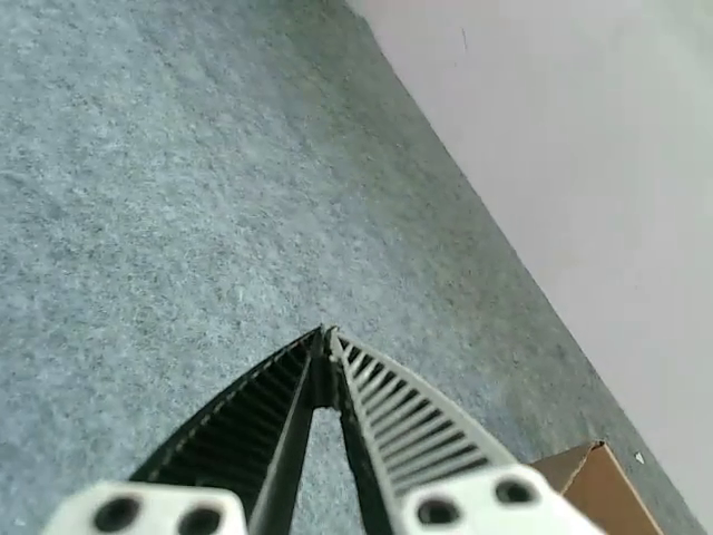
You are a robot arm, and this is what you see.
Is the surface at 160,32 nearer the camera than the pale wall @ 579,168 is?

yes

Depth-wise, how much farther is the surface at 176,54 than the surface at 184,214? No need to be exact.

roughly 63mm

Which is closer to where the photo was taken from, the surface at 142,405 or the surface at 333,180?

the surface at 142,405

